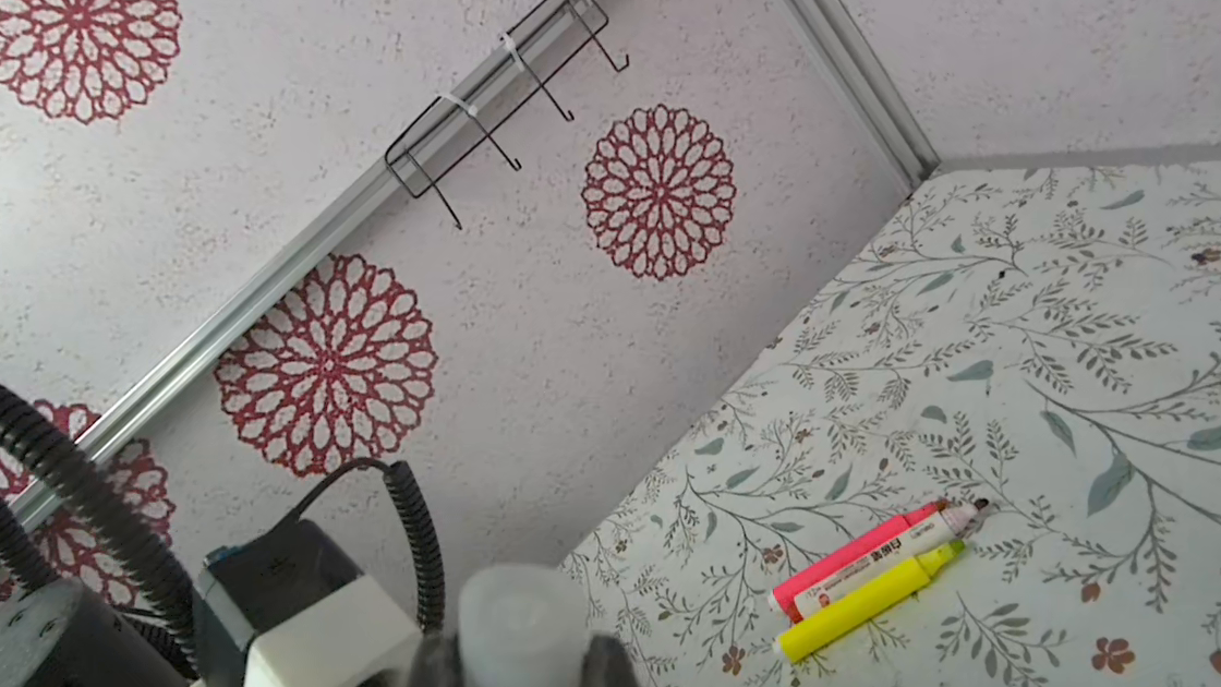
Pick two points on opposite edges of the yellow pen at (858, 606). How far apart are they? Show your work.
Real size ≈ 11.9 cm
Edge pixels: (781, 652), (964, 544)
Apparent size = √((964 − 781)² + (652 − 544)²) = 212 px
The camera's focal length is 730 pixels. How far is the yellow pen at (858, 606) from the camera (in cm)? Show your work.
Distance from the camera = focal length × real size ÷ apparent size = 730 × 11.9 ÷ 212 = 41.0 cm
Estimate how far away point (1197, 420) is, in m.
0.379
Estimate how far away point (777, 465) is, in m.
0.580
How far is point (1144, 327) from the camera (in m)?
0.442
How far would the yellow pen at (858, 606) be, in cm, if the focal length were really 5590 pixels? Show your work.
Distance from the camera = focal length × real size ÷ apparent size = 5590 × 11.9 ÷ 212 = 313.8 cm
